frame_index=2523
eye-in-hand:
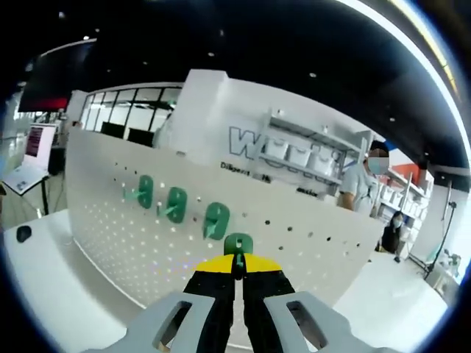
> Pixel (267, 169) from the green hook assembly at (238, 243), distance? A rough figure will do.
255 cm.
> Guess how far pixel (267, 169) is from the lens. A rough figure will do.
261 cm.
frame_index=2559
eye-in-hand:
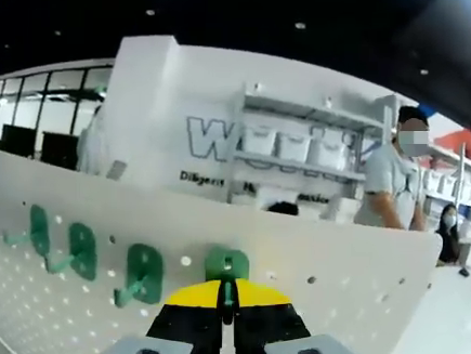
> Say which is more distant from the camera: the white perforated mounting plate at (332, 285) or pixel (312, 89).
Pixel (312, 89).
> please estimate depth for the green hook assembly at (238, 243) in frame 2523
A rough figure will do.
13 cm.
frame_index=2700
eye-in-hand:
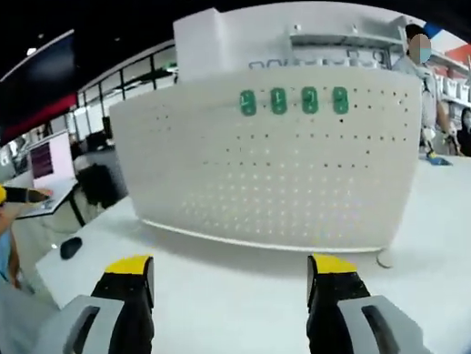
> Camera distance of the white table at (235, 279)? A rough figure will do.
35 cm.
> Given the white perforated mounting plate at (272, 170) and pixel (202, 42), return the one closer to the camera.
The white perforated mounting plate at (272, 170).
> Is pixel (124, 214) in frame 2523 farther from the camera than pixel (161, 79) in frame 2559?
No.
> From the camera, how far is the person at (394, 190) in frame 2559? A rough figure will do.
114 cm.
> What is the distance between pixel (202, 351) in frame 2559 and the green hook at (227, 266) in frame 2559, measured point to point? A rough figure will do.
7 cm.
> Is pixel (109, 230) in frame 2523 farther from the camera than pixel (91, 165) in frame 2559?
No.
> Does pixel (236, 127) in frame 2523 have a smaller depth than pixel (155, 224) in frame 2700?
No.
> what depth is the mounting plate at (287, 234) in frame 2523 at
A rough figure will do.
16 cm.
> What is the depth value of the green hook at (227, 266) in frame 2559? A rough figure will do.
13 cm.
